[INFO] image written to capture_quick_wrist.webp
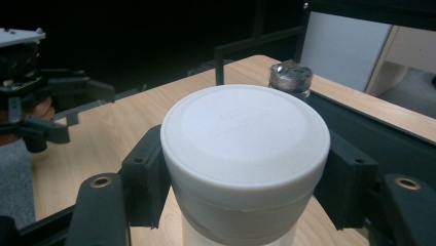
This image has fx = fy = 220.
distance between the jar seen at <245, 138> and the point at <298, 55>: 397mm
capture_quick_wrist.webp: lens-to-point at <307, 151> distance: 66mm
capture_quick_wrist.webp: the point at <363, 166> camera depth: 67mm
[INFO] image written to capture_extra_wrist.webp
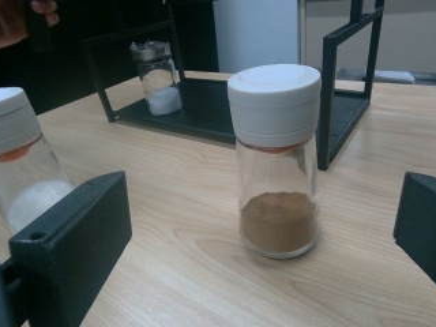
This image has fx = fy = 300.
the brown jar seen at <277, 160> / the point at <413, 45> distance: 1563mm
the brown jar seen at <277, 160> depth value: 197mm
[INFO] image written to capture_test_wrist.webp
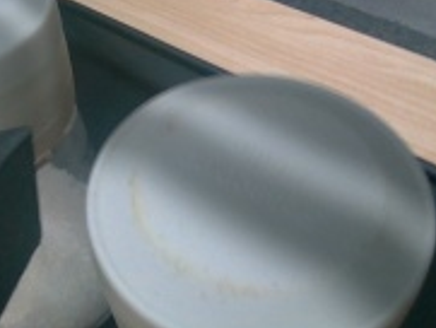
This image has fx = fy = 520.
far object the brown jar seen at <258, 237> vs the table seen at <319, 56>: the table
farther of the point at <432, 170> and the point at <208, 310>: the point at <432, 170>
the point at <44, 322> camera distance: 200mm
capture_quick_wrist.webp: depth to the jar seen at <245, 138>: 69mm
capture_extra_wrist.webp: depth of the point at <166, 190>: 360mm
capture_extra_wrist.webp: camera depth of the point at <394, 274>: 217mm
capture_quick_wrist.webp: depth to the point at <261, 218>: 63mm
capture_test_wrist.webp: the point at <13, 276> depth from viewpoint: 88mm
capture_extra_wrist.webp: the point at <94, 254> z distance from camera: 76mm
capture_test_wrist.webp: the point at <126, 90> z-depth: 322mm
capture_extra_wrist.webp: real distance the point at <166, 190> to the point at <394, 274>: 248mm
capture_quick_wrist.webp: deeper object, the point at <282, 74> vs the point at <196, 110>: the point at <282, 74>
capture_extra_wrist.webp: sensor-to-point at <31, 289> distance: 62mm
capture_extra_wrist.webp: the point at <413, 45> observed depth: 1351mm
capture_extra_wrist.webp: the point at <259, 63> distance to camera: 1863mm
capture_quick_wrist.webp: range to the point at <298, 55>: 415mm
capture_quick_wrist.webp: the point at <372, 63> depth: 1414mm
